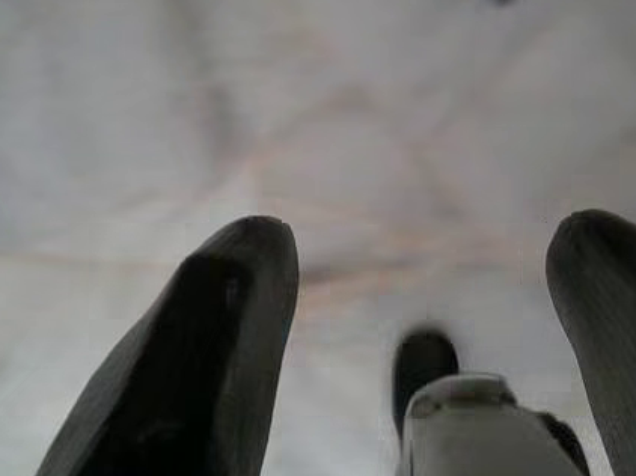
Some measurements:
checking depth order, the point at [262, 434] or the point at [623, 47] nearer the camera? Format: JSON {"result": "point at [262, 434]"}
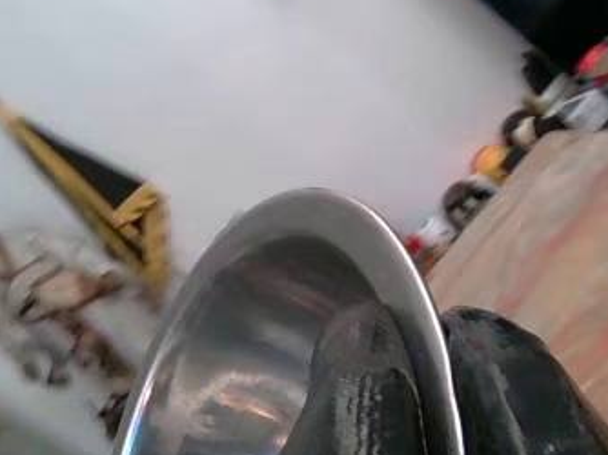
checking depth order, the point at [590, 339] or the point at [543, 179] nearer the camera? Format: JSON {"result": "point at [590, 339]"}
